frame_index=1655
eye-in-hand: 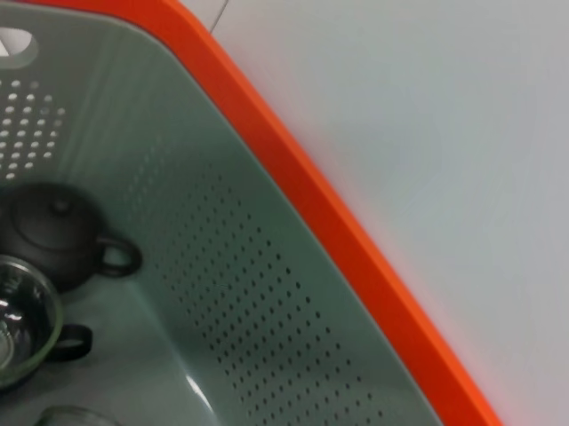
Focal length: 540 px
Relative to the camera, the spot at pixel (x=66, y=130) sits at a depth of 14 in.
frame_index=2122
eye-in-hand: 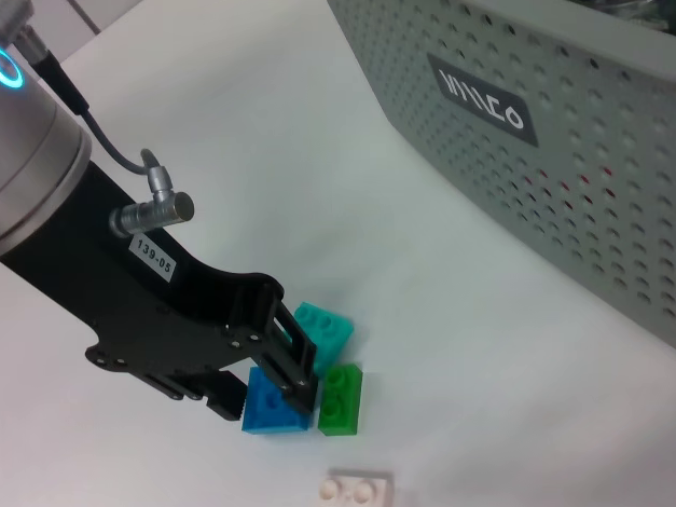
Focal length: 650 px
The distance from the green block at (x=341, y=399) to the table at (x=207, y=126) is 11 in.
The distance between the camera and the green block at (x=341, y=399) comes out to 12 in.
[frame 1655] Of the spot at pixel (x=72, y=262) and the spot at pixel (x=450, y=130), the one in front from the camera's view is the spot at pixel (x=450, y=130).
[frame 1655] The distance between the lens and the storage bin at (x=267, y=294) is 13 in.
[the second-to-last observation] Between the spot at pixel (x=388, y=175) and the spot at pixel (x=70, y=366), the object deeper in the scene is the spot at pixel (x=70, y=366).
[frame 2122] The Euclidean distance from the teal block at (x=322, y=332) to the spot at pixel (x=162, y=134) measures 10 in.
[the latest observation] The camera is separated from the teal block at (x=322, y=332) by 13 in.
